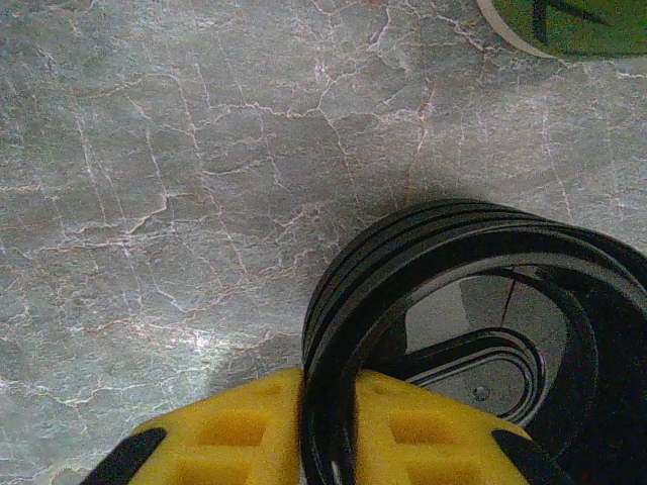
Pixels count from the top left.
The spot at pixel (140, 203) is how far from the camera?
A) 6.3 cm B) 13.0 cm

B)

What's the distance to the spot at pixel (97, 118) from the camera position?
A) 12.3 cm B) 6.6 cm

A)

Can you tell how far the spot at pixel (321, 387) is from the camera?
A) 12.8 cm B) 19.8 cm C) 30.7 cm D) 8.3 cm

D)

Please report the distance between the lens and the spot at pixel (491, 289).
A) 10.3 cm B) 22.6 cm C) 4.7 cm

A)

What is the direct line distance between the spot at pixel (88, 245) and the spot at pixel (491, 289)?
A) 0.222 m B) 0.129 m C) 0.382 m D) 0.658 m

B)

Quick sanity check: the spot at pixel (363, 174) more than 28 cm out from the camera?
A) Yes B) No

B)

